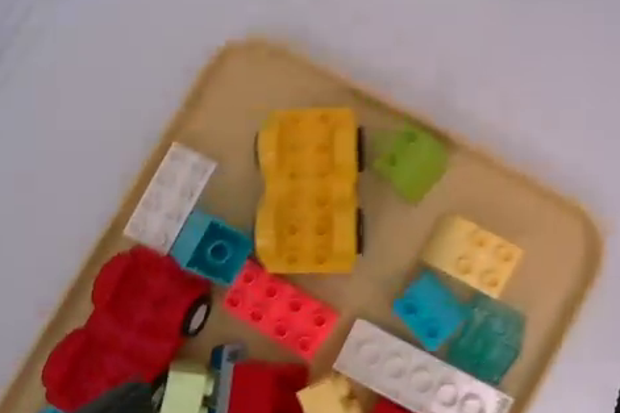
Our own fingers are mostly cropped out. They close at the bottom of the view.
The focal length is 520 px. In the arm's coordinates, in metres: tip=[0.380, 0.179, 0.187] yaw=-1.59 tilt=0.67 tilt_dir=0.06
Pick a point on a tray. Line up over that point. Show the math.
Tray: pixel (569, 243)
Spot straight below the gripper: (409, 355)
Error right in the picture ≈ 0.098 m
Error up in the picture ≈ 0.065 m
Picture right, in the arm's axes = (cos(yaw), sin(yaw)) = (cos(-1.59), sin(-1.59)) = (-0.019, -1.000)
Picture up, in the arm's axes = (-sin(yaw), cos(yaw)) = (1.000, -0.019)
Move = error right × picture right + error up × picture up = 0.098 × (-0.019, -1.000) + 0.065 × (1.000, -0.019) = (0.063, -0.099) m
Target = tip + move = (0.380, 0.179) + (0.063, -0.099) = (0.443, 0.080) m
Distance to move = √(0.063² + (-0.099)²) = 0.117 m
Lined up to begin with (within 0.02 m)? 0.117 ≥ 0.02, so no
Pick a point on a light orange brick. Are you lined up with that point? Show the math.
Light orange brick: pixel (474, 255)
Spot straight below the gripper: (409, 355)
Error right in the picture ≈ 0.039 m
Error up in the picture ≈ 0.056 m
Picture right, in the arm's axes = (cos(yaw), sin(yaw)) = (cos(-1.59), sin(-1.59)) = (-0.019, -1.000)
Picture up, in the arm's axes = (-sin(yaw), cos(yaw)) = (1.000, -0.019)
Move = error right × picture right + error up × picture up = 0.039 × (-0.019, -1.000) + 0.056 × (1.000, -0.019) = (0.055, -0.040) m
Target = tip + move = (0.380, 0.179) + (0.055, -0.040) = (0.435, 0.139) m
Distance to move = √(0.055² + (-0.040)²) = 0.068 m
Lined up (within 0.02 m)? 0.068 ≥ 0.02, so no
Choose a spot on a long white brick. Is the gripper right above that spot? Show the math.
Long white brick: pixel (424, 382)
Spot straight below the gripper: (409, 355)
Error right in the picture ≈ 0.008 m
Error up in the picture ≈ -0.015 m
Picture right, in the arm's axes = (cos(yaw), sin(yaw)) = (cos(-1.59), sin(-1.59)) = (-0.019, -1.000)
Picture up, in the arm's axes = (-sin(yaw), cos(yaw)) = (1.000, -0.019)
Move = error right × picture right + error up × picture up = 0.008 × (-0.019, -1.000) + (-0.015) × (1.000, -0.019) = (-0.015, -0.008) m
Target = tip + move = (0.380, 0.179) + (-0.015, -0.008) = (0.365, 0.171) m
Distance to move = √((-0.015)² + (-0.008)²) = 0.017 m
Lined up (within 0.02 m)? 0.017 < 0.02, so yes
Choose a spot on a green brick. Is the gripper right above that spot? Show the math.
Green brick: pixel (411, 159)
Spot straight below the gripper: (409, 355)
Error right in the picture ≈ 0.003 m
Error up in the picture ≈ 0.110 m
Picture right, in the arm's axes = (cos(yaw), sin(yaw)) = (cos(-1.59), sin(-1.59)) = (-0.019, -1.000)
Picture up, in the arm's axes = (-sin(yaw), cos(yaw)) = (1.000, -0.019)
Move = error right × picture right + error up × picture up = 0.003 × (-0.019, -1.000) + 0.110 × (1.000, -0.019) = (0.110, -0.005) m
Target = tip + move = (0.380, 0.179) + (0.110, -0.005) = (0.490, 0.174) m
Distance to move = √(0.110² + (-0.005)²) = 0.110 m
Lined up (within 0.02 m)? 0.110 ≥ 0.02, so no
